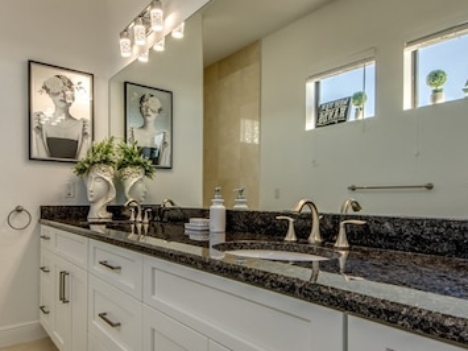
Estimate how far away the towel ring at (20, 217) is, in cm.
237.5
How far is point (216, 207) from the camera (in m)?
1.47
